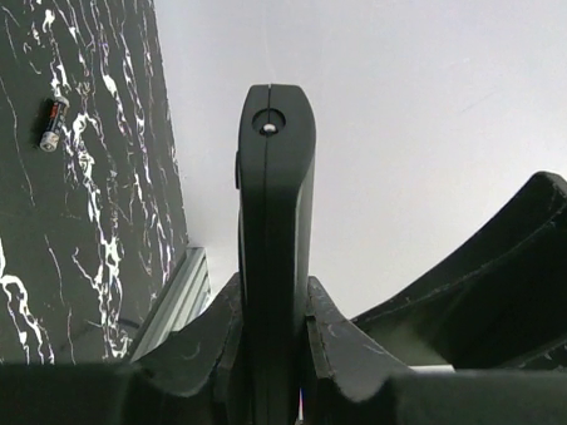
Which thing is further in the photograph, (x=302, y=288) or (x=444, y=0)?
(x=444, y=0)

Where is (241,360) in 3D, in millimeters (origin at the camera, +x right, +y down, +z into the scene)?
(-8, 30, 98)

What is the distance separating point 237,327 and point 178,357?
20mm

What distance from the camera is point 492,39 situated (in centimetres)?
64.8

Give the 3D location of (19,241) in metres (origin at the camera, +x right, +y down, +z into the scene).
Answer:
(-0.160, 0.018, 0.293)

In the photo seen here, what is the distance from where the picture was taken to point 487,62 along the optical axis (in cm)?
65.8

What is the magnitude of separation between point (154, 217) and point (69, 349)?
0.22 meters

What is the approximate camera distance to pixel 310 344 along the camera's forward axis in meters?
0.09

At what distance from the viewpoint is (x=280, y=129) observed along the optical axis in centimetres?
8.7

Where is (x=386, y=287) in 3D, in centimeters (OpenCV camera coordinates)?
(16.7, 12.2, 78.8)

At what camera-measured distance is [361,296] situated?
0.79 m

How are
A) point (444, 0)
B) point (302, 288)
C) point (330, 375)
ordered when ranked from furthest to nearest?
1. point (444, 0)
2. point (302, 288)
3. point (330, 375)

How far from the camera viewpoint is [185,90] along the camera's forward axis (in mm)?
673

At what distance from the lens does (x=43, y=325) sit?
0.31 m

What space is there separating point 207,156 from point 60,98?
1.237ft

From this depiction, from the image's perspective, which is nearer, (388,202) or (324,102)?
(324,102)

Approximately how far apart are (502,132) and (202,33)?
436 millimetres

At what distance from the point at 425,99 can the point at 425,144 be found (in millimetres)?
63

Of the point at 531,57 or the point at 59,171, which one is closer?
the point at 59,171

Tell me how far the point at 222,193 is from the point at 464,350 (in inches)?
21.53

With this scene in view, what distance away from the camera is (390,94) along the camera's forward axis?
0.68m

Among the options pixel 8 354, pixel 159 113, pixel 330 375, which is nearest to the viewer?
pixel 330 375

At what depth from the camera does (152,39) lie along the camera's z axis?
1.883 feet
